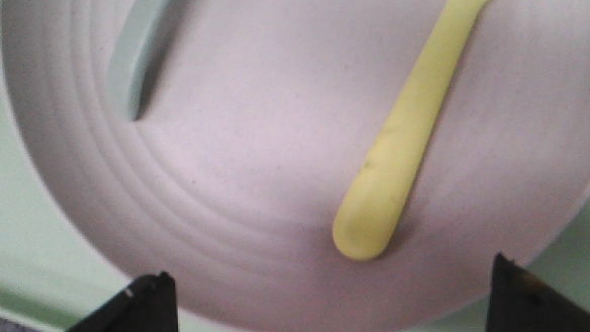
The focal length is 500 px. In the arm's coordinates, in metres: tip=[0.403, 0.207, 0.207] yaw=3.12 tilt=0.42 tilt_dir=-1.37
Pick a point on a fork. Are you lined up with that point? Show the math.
Fork: pixel (425, 107)
Spot straight below the gripper: (350, 264)
Error right in the picture ≈ 0.031 m
Error up in the picture ≈ 0.059 m
Picture right, in the arm's axes = (cos(yaw), sin(yaw)) = (cos(3.12), sin(3.12)) = (-1.000, 0.022)
Picture up, in the arm's axes = (-sin(yaw), cos(yaw)) = (-0.022, -1.000)
Move = error right × picture right + error up × picture up = 0.031 × (-1.000, 0.022) + 0.059 × (-0.022, -1.000) = (-0.032, -0.058) m
New position = tip + move = (0.403, 0.207) + (-0.032, -0.058) = (0.371, 0.149) m
Length of the move = √((-0.032)² + (-0.058)²) = 0.066 m
Lined up (within 0.02 m)? 0.066 ≥ 0.02, so no
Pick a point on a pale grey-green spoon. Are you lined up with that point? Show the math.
Pale grey-green spoon: pixel (152, 27)
Spot straight below the gripper: (350, 264)
Error right in the picture ≈ -0.076 m
Error up in the picture ≈ 0.094 m
Picture right, in the arm's axes = (cos(yaw), sin(yaw)) = (cos(3.12), sin(3.12)) = (-1.000, 0.022)
Picture up, in the arm's axes = (-sin(yaw), cos(yaw)) = (-0.022, -1.000)
Move = error right × picture right + error up × picture up = -0.076 × (-1.000, 0.022) + 0.094 × (-0.022, -1.000) = (0.074, -0.096) m
New position = tip + move = (0.403, 0.207) + (0.074, -0.096) = (0.477, 0.111) m
Length of the move = √(0.074² + (-0.096)²) = 0.121 m
Lined up (within 0.02 m)? 0.121 ≥ 0.02, so no
